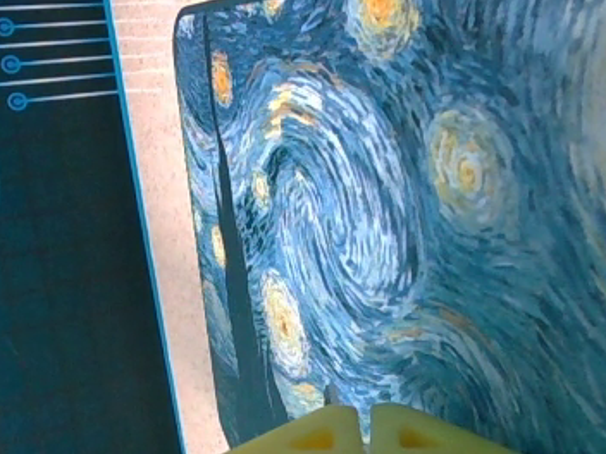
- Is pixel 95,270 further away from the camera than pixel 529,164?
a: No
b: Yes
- b
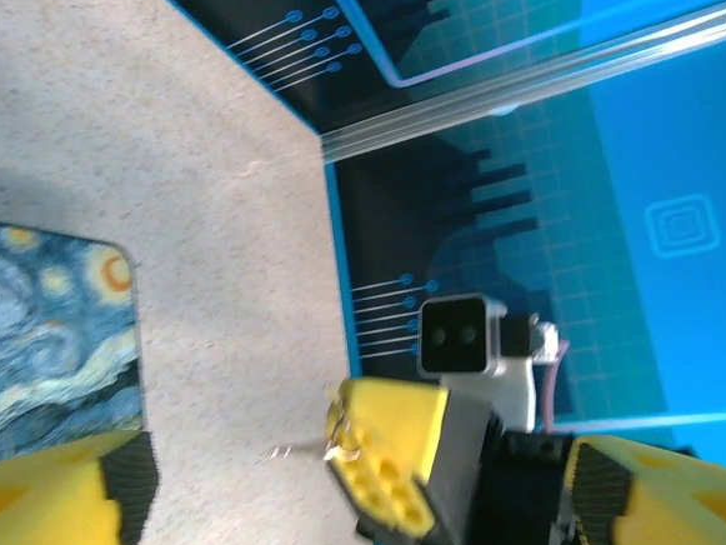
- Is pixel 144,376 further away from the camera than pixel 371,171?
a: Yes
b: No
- b
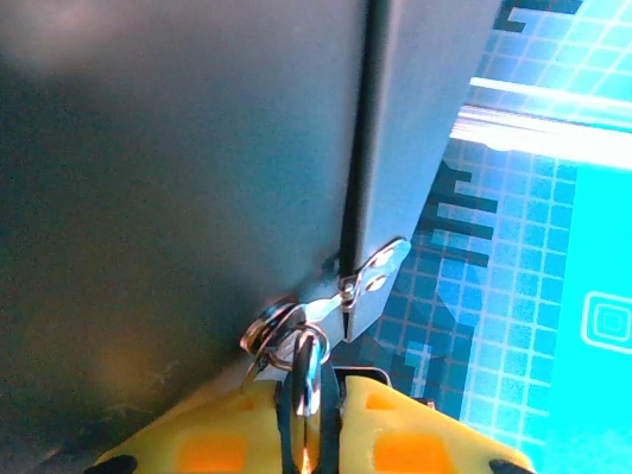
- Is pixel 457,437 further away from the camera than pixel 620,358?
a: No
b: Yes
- a
